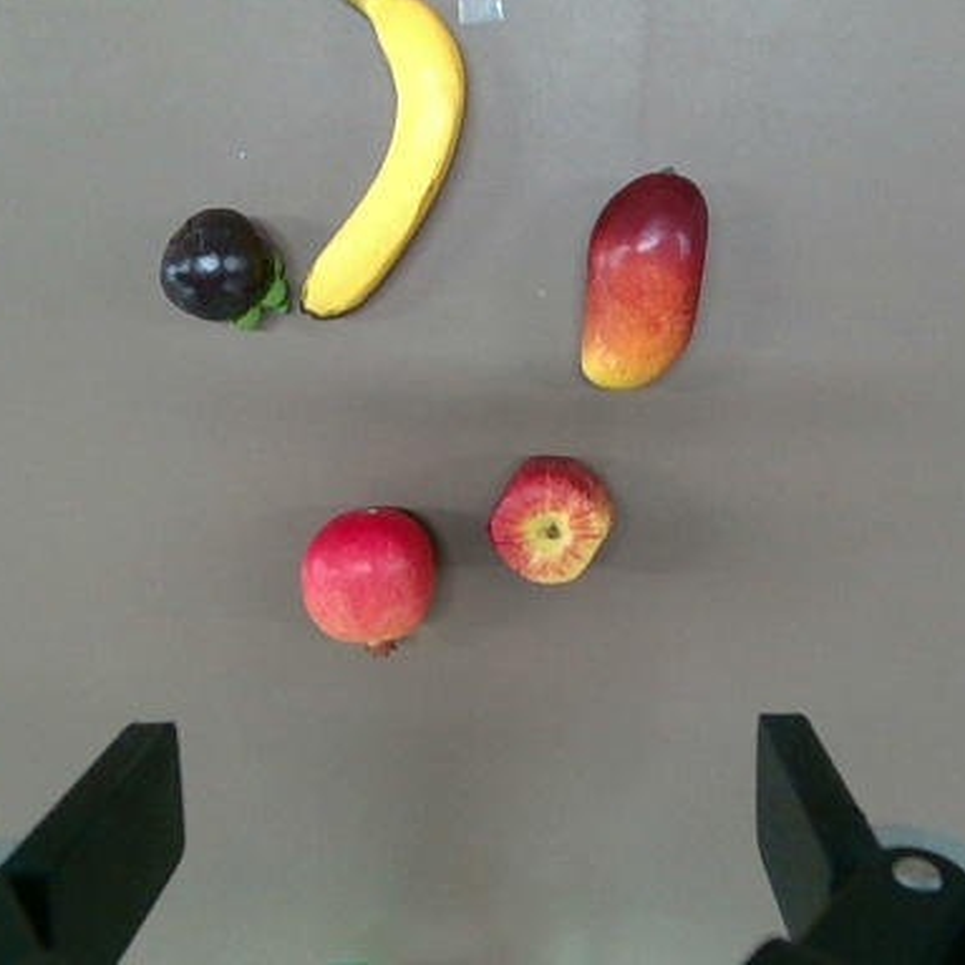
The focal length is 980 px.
Toward which side of the photo does the banana @ (x=396, y=147) have to be moved to sit in line with the gripper? Answer: right
In comparison with the banana @ (x=396, y=147), is the apple @ (x=550, y=522) positioned left or right in the photo? Answer: right
Take the banana @ (x=396, y=147) as the reference point: in the frame, is the apple @ (x=550, y=522) up or down from it? Answer: down
